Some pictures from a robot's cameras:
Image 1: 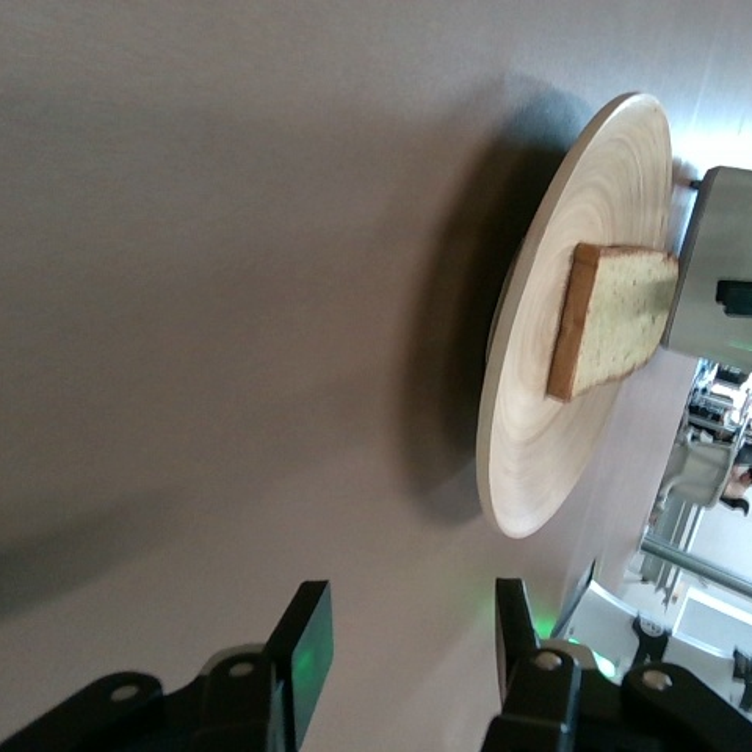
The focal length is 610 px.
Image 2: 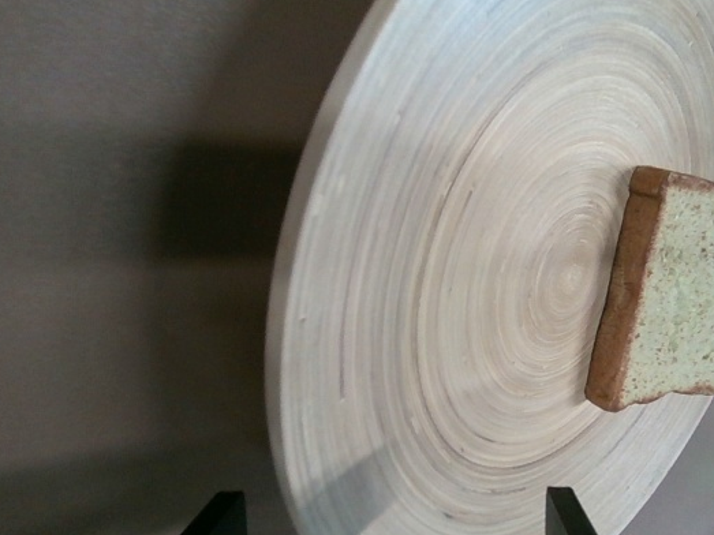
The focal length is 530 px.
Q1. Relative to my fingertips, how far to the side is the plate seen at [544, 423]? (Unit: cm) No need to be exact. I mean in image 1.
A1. 8 cm right

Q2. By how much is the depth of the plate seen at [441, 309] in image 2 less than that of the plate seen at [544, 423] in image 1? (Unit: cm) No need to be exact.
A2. 29 cm

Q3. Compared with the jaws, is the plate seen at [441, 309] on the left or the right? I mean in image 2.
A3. right

